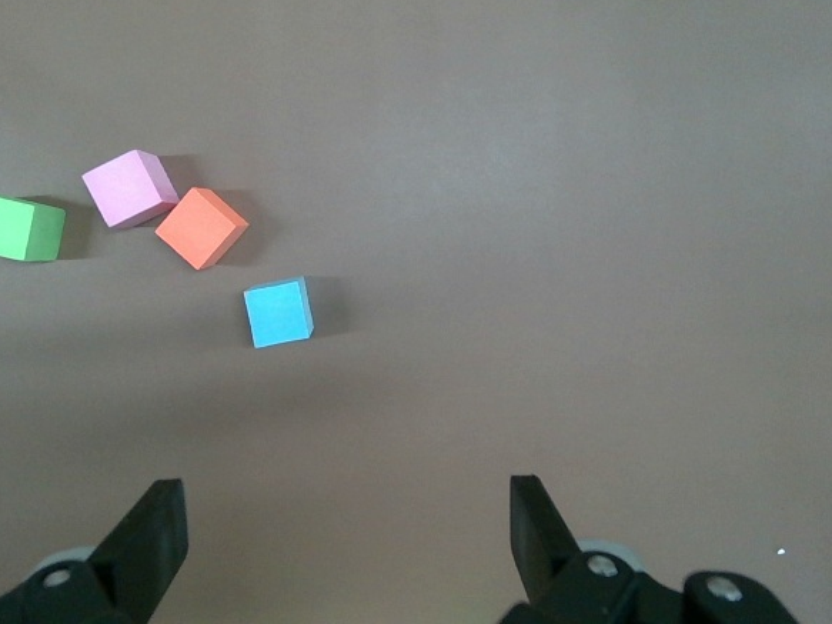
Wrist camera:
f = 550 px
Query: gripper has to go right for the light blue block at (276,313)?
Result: no
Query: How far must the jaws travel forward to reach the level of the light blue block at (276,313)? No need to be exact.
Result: ~41 cm
